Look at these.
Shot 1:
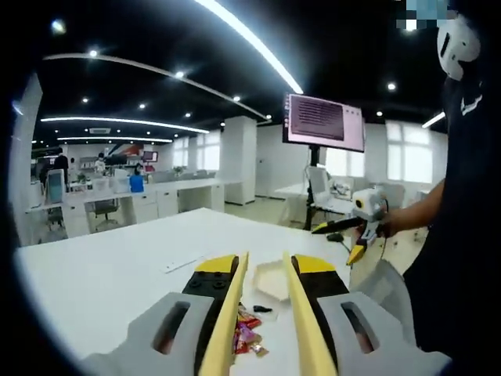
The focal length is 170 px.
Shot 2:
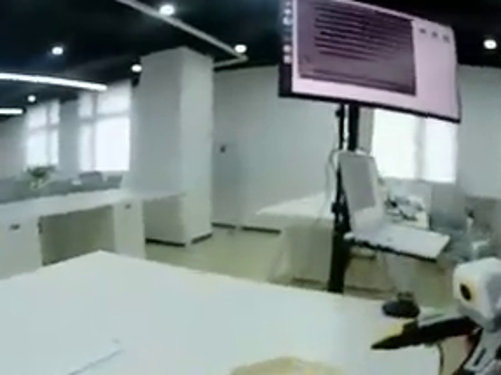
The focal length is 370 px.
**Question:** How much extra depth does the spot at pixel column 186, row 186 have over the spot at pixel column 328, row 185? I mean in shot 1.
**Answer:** approximately 1.55 metres

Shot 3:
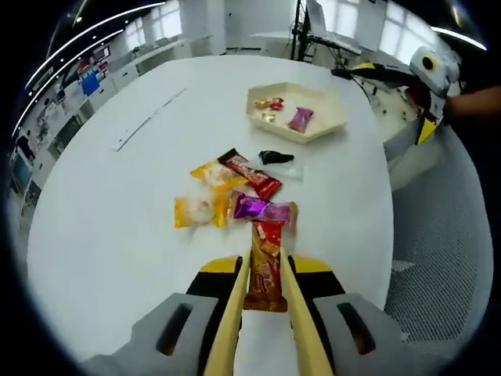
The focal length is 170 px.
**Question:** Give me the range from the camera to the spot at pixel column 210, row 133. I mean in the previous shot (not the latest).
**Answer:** approximately 4.90 metres

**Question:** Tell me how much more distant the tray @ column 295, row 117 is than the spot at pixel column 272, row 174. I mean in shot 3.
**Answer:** approximately 0.05 metres

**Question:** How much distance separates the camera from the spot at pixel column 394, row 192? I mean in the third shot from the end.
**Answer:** approximately 2.20 metres

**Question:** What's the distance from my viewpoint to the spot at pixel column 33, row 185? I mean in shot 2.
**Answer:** approximately 3.86 metres

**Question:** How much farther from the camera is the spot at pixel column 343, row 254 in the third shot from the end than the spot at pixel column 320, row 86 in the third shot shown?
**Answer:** 0.21 metres

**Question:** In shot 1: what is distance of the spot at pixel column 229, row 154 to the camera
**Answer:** approximately 4.63 metres

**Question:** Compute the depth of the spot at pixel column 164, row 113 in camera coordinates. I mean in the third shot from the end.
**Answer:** approximately 4.10 metres

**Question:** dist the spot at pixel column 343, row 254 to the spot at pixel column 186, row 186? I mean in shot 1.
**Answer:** approximately 2.77 metres

